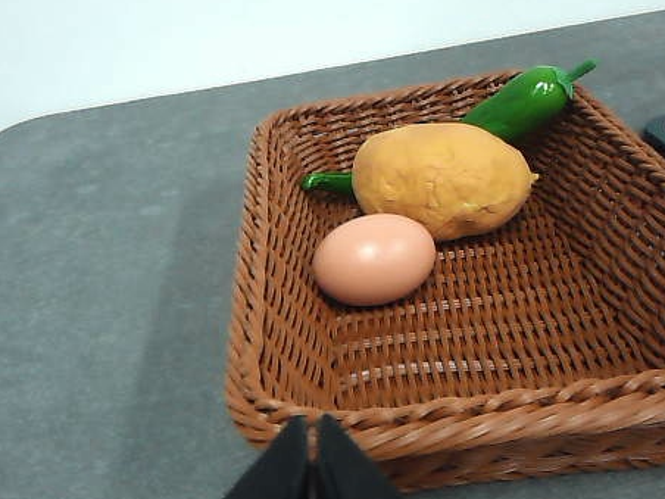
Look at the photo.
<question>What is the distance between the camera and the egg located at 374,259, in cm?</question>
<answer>That's 31.1 cm.</answer>
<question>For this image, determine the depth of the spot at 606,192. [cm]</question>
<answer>33.1 cm.</answer>
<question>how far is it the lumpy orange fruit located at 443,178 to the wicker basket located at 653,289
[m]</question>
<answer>About 0.109 m apart.</answer>
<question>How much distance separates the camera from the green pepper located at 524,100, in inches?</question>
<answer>Around 15.2 in.</answer>
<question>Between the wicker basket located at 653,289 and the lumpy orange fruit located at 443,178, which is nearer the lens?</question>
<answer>The nearer one is the wicker basket.</answer>
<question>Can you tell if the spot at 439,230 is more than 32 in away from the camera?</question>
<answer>No</answer>
